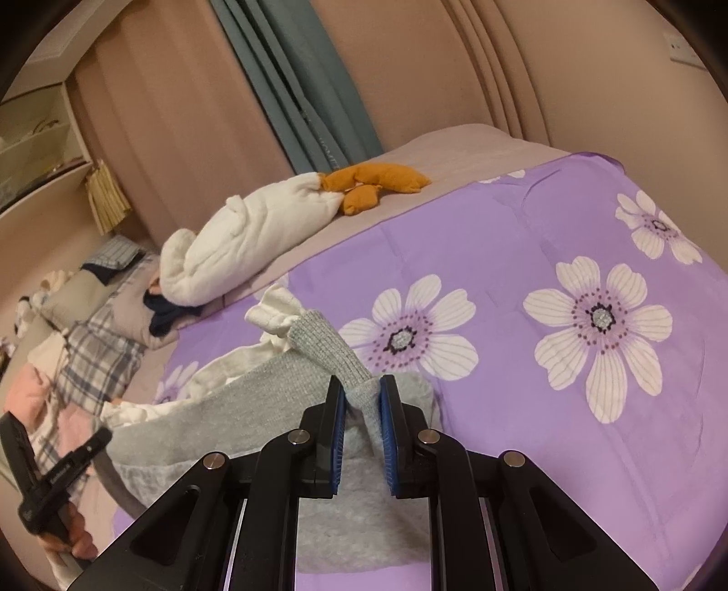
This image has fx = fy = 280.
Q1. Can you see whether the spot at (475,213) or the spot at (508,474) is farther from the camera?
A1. The spot at (475,213).

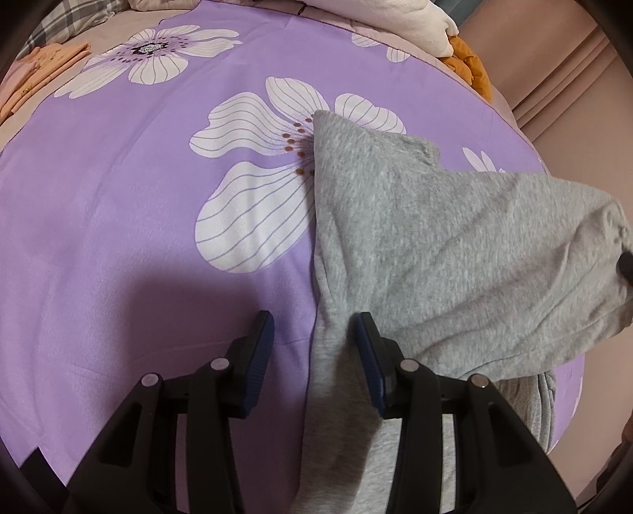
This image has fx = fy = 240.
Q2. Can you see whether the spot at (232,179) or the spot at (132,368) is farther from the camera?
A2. The spot at (232,179).

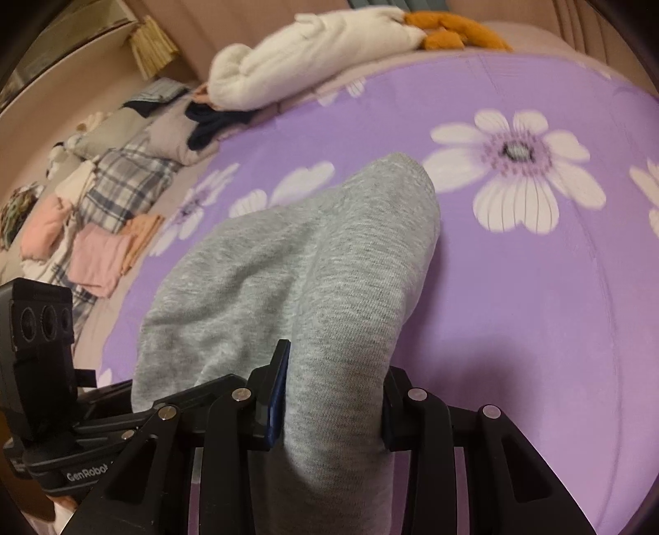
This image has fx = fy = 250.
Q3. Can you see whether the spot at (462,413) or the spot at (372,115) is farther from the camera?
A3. The spot at (372,115).

